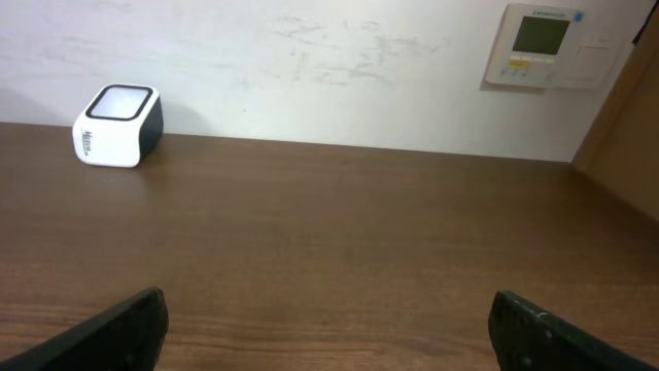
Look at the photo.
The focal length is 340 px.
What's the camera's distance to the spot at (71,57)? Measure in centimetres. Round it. It's about 54 centimetres away.
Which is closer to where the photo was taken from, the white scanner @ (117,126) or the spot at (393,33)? The white scanner @ (117,126) sits closer.
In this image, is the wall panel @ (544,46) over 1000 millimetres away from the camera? No.
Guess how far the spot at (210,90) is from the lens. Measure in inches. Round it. Depth: 23 inches.
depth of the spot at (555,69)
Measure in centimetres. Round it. That's 60 centimetres.
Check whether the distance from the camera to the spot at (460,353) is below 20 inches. Yes.
